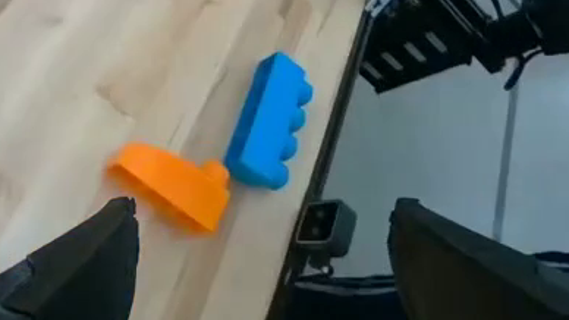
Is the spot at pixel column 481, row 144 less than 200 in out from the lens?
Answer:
yes
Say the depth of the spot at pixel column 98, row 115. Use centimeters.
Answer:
Roughly 36.2 cm from the viewpoint.
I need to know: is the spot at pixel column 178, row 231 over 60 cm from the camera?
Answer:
no
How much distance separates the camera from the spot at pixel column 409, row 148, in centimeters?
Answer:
Estimated at 216.1 cm.
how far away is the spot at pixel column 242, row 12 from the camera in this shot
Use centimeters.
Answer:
I'd say 48.4 cm.
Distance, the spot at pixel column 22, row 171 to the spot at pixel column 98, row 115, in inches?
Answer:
I'd say 2.9 in.
